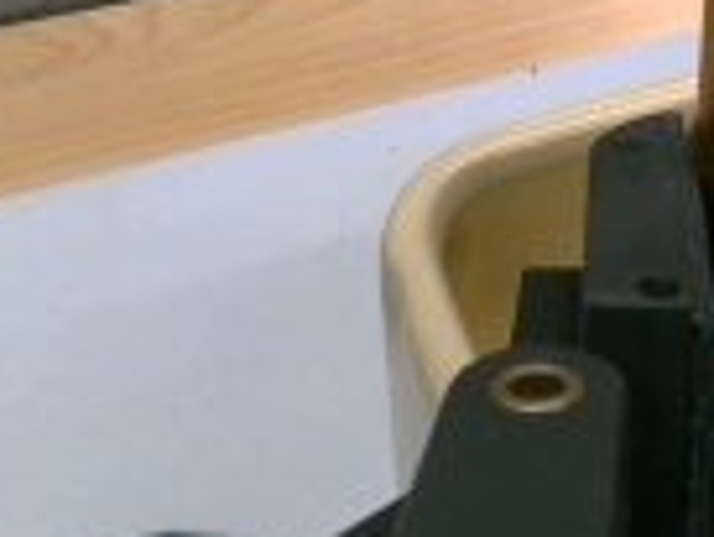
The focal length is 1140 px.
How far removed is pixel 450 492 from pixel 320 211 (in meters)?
0.221

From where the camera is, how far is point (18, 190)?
319mm

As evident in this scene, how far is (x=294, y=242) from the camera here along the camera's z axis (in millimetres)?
276

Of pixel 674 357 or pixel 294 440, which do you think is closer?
pixel 674 357

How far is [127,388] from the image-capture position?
254 millimetres

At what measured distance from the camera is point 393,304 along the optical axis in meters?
0.128

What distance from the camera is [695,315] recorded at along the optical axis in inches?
2.97

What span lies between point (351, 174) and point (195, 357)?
62 millimetres

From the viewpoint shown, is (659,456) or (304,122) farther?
(304,122)

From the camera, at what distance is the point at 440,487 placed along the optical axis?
6.4 cm

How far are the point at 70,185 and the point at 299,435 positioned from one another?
0.094 metres

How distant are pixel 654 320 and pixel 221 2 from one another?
12.34 inches

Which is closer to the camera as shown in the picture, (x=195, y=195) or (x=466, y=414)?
(x=466, y=414)

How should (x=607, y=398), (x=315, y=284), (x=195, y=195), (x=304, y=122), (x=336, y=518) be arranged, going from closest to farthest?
(x=607, y=398)
(x=336, y=518)
(x=315, y=284)
(x=195, y=195)
(x=304, y=122)

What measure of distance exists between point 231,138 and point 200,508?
124 millimetres

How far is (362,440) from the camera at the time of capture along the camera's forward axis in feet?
0.786

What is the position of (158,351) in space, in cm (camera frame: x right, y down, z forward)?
(-4.0, 1.7, 25.9)

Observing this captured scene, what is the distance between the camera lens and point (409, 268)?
0.125 meters

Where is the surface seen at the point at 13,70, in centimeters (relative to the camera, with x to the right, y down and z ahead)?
(-9.7, -5.8, 35.2)

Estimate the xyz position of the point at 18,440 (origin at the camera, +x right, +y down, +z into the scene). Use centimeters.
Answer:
(-6.4, 3.3, 24.8)

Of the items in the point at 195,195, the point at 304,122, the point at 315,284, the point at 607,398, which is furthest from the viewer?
the point at 304,122

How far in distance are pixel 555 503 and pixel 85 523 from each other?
18.6 centimetres

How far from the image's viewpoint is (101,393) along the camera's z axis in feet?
0.830
